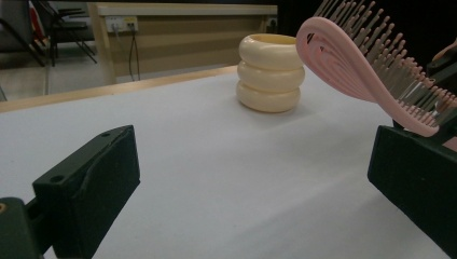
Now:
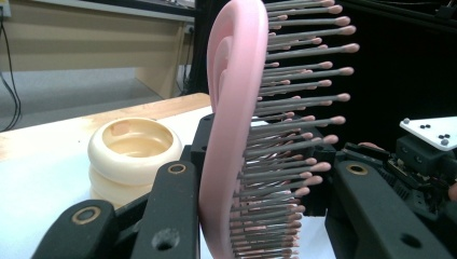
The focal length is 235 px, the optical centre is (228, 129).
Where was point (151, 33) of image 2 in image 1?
[238, 30]
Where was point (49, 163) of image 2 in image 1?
[200, 85]
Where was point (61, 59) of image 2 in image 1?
[170, 61]
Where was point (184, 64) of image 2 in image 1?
hidden
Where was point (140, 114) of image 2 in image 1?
hidden
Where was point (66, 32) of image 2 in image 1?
[173, 38]
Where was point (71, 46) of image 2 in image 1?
[177, 49]
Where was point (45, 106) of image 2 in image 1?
hidden
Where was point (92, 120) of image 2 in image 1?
[217, 70]
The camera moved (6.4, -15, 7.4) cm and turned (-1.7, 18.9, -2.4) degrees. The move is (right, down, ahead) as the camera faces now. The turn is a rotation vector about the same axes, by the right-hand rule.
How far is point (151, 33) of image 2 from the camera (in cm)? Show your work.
Match in image 1: (238, 30)
Lens distortion: small
With the camera's turn undone = (238, 30) rotated by (1.7, -18.9, 2.4) degrees = (163, 16)
Parallax in y = 16 - 33 = -17 px
Pixels from centre = 16 - 129 = -113 px
Depth = (focal length * move down - pixels from centre * move ahead) / parallax = (235 * (-15) - (-113) * 7.4) / (-17) = (-3525 - (-836.2)) / (-17) = -2688.8 / (-17) = 158.2 cm
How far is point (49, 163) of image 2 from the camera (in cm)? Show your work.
Match in image 1: (200, 85)
Lens distortion: small
With the camera's turn undone = (200, 85) rotated by (1.7, -18.9, 2.4) degrees = (117, 70)
Parallax in y = 70 - 163 = -93 px
Pixels from centre = 70 - 129 = -59 px
Depth = (focal length * move down - pixels from centre * move ahead) / parallax = (235 * (-15) - (-59) * 7.4) / (-93) = (-3525 - (-436.6)) / (-93) = -3088.4 / (-93) = 33.2 cm
